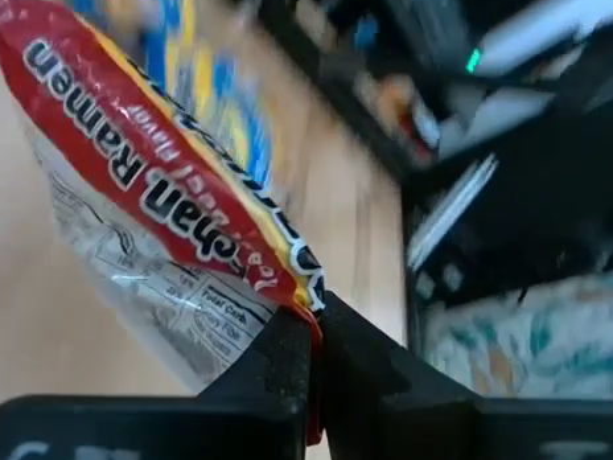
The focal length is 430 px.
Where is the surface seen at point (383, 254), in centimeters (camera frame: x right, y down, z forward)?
(8.4, 2.7, 48.1)

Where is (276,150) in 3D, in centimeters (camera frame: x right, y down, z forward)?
(-2.8, -7.1, 38.3)

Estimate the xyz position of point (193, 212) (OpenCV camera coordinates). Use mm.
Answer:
(-27, -4, 99)

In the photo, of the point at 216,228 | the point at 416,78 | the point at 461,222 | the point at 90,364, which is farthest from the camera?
the point at 461,222

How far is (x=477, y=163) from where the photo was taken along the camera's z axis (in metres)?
0.548

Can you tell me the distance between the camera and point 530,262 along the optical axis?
68.4 centimetres

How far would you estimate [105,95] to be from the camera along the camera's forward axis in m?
0.097

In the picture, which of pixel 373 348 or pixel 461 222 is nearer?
pixel 373 348

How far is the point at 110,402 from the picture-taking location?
0.034 m

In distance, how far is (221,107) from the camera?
0.268 meters

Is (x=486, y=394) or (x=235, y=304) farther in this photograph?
(x=486, y=394)

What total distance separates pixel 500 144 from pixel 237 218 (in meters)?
0.511

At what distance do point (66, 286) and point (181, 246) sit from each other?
12.0cm

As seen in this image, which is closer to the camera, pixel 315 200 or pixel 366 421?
pixel 366 421

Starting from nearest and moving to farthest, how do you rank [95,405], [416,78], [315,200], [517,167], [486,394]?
[95,405] < [315,200] < [416,78] < [517,167] < [486,394]

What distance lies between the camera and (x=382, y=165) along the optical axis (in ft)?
1.897

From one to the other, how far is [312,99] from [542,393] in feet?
7.526

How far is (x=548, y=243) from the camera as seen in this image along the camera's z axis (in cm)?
66.2

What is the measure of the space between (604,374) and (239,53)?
7.795 feet

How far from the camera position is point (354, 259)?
422 mm

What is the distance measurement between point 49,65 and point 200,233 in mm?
54

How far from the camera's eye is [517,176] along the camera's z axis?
1.833 ft

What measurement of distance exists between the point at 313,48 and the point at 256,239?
1.400 feet
